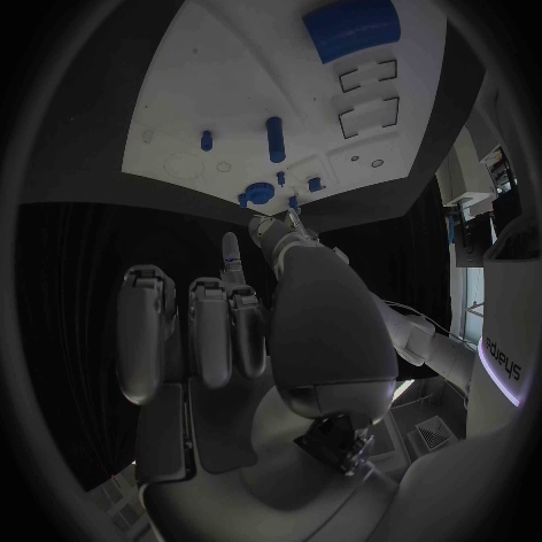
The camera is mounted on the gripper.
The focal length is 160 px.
(1) Depth estimate for the point at (335, 130), please.
Options: 16.1 centimeters | 5.8 centimeters | 27.0 centimeters | 9.7 centimeters
Solution: 16.1 centimeters
(2) For the point at (214, 101) and the point at (366, 163), whose distance to the camera is larger?
Options: the point at (366, 163) | the point at (214, 101)
Solution: the point at (366, 163)
(3) Estimate the distance from the camera to the point at (304, 206).
Options: 28.7 centimeters | 43.7 centimeters
Solution: 43.7 centimeters
(4) Checking: how far is the point at (361, 193) from the point at (304, 206)?
Options: 16.4 centimeters | 10.0 centimeters
Solution: 16.4 centimeters
(5) I want to know how far the point at (334, 157) is from the camera.
Options: 11.0 centimeters | 5.7 centimeters | 21.2 centimeters | 41.0 centimeters
Solution: 21.2 centimeters
(6) If you measured from the camera, would the point at (249, 138) or the point at (361, 193) be closer?
Options: the point at (361, 193) | the point at (249, 138)
Solution: the point at (249, 138)
